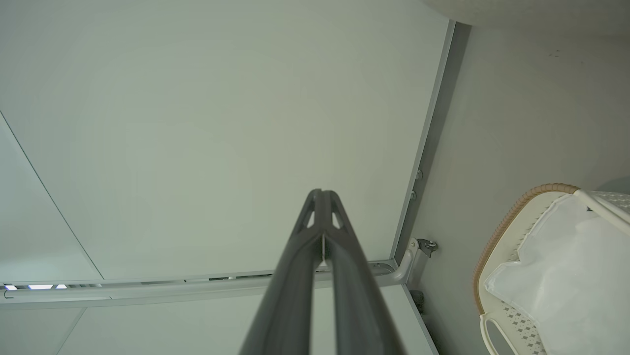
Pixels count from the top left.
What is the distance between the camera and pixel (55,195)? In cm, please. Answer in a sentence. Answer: In this image, the depth of pixel (55,195) is roughly 74.0 cm.
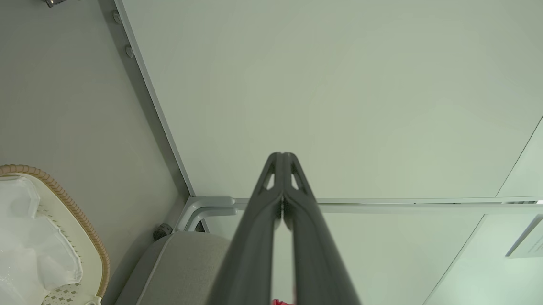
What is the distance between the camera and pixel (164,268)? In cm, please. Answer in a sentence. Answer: In this image, the depth of pixel (164,268) is roughly 65.7 cm.
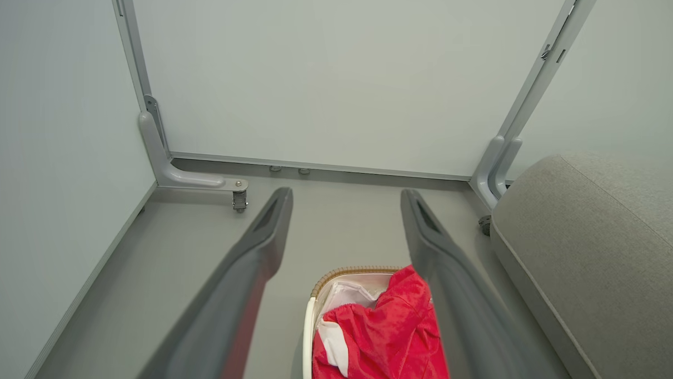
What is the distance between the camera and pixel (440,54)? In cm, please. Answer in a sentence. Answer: In this image, the depth of pixel (440,54) is roughly 70.0 cm.
